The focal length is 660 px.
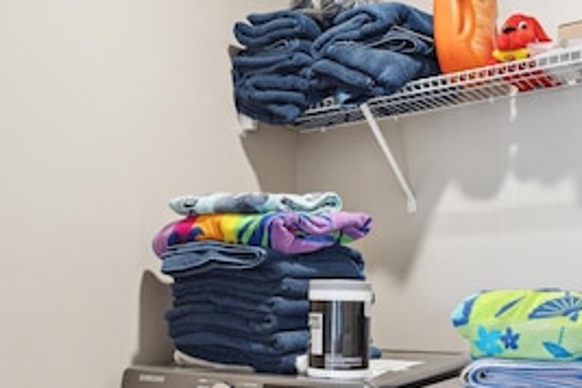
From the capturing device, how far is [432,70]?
1.73 metres

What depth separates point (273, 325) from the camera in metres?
1.38

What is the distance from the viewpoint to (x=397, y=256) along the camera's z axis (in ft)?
6.45

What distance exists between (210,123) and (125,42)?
319 mm

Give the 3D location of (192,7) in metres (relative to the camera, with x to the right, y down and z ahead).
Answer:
(-0.26, -0.49, 1.91)

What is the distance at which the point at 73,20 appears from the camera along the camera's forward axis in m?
1.59

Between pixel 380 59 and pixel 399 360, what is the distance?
0.72m

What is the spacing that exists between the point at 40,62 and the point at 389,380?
3.26 feet

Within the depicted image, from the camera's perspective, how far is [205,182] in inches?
73.2

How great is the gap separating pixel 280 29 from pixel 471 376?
1.09 m

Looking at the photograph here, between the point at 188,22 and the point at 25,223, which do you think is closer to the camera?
the point at 25,223

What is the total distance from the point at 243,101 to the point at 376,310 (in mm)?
731

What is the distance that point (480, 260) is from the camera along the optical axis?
1812 mm

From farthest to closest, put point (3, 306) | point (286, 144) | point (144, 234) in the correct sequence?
point (286, 144) → point (144, 234) → point (3, 306)

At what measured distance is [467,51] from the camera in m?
1.62

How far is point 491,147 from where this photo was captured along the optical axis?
185 cm

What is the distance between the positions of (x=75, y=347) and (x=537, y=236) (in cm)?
118

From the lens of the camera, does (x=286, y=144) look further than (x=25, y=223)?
Yes

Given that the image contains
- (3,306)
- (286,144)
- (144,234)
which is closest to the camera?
(3,306)

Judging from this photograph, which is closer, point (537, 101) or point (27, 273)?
point (27, 273)

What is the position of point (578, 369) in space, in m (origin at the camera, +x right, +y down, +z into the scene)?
(0.47, 0.29, 1.03)

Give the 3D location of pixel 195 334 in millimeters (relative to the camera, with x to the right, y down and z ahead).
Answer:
(-216, 324, 1492)

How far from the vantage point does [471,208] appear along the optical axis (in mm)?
1856
